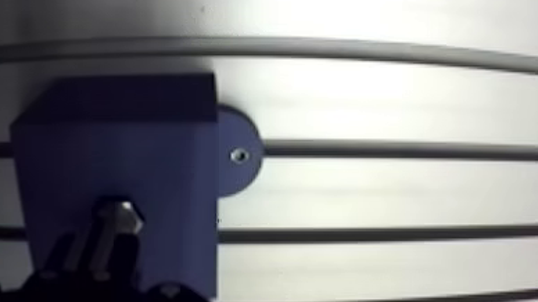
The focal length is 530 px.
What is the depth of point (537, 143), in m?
0.250
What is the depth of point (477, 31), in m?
0.226
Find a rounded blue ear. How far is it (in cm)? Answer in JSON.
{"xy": [239, 157], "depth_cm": 25.3}
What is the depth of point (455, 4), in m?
0.221
